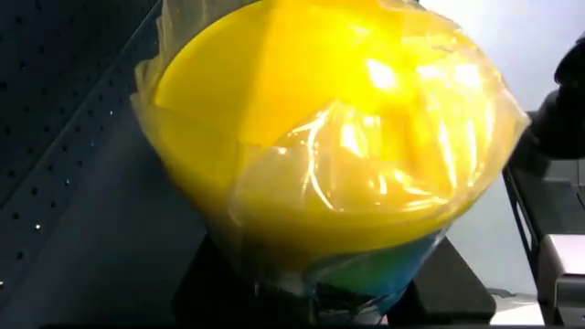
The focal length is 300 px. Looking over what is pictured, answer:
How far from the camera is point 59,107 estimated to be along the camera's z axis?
302 mm

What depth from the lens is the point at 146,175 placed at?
32.6cm

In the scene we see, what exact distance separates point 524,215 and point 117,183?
0.514m

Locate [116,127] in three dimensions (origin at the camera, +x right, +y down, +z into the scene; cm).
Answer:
(-21.9, -5.5, 37.9)

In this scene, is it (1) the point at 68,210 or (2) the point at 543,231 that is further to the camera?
(2) the point at 543,231

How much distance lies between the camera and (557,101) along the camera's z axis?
0.408m

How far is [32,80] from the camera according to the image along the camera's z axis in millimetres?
274

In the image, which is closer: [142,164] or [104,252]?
[104,252]

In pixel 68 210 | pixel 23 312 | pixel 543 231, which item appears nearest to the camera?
pixel 23 312

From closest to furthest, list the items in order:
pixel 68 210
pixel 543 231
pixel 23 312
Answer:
pixel 23 312
pixel 68 210
pixel 543 231

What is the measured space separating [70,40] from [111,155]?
0.411 ft

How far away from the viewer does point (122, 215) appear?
297mm

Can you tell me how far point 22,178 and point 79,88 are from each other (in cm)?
11.4

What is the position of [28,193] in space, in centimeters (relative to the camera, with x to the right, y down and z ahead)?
(-23.4, 1.9, 27.0)

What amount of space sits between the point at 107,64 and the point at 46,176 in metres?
0.158

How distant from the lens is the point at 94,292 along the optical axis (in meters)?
0.253

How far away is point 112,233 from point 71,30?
21.6cm

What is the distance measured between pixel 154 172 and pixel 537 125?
1.706 ft

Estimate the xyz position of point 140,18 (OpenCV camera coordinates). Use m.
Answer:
(-0.217, -0.220, 0.433)

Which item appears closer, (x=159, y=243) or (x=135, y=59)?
(x=159, y=243)

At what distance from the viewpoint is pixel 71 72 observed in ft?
1.035

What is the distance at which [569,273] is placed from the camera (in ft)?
1.162

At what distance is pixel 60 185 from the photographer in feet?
0.989
